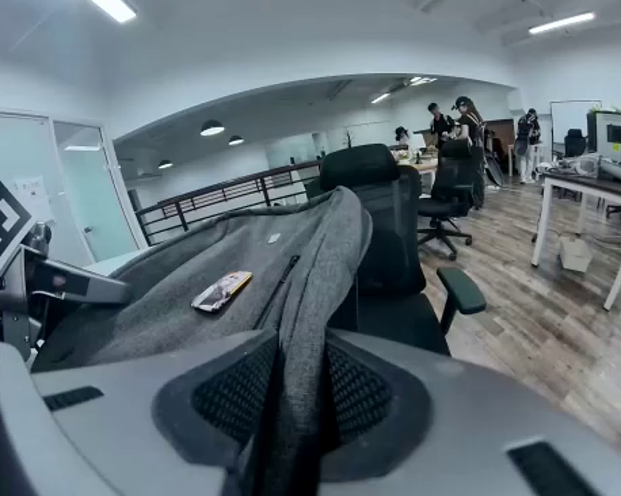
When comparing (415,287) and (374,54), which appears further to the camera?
(374,54)

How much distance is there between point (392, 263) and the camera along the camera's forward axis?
0.864 metres

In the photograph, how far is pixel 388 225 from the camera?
0.860 meters

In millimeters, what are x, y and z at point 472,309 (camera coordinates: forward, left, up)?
(447, -414, -162)

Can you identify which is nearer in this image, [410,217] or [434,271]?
[410,217]

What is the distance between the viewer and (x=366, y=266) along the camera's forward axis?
0.900m

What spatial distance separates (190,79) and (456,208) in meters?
3.394

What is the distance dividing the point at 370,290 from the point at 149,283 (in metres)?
0.851

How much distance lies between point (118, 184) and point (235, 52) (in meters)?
2.492

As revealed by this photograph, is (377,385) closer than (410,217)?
Yes

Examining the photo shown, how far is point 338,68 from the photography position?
2.264 meters

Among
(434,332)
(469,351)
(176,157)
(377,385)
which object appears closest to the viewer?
(377,385)

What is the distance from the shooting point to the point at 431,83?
379.7 centimetres

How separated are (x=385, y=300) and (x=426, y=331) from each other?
222 millimetres

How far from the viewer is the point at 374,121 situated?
5.064 metres

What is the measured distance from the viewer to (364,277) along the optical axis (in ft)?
2.977

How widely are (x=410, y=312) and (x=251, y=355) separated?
0.800m

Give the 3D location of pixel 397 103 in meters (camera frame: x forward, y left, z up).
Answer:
(4.725, -2.489, 3.953)

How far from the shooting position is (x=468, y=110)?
199.2 centimetres

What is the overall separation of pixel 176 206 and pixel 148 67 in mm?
2079

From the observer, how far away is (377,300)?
0.854 m

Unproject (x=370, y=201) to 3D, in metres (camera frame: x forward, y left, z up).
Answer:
(0.877, -0.268, 0.204)

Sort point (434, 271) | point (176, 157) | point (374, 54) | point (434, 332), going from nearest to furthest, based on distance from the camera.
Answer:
point (434, 332)
point (434, 271)
point (374, 54)
point (176, 157)
